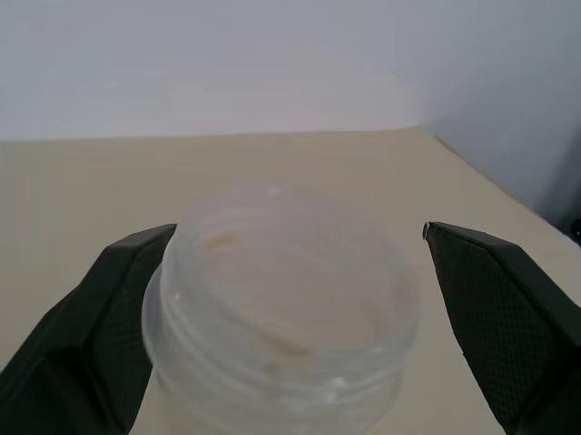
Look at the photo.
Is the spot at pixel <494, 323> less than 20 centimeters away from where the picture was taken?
yes
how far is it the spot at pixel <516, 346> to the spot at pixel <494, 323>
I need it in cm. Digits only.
0.6
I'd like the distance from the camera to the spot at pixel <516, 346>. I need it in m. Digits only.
0.066
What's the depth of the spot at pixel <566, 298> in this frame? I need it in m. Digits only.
0.064
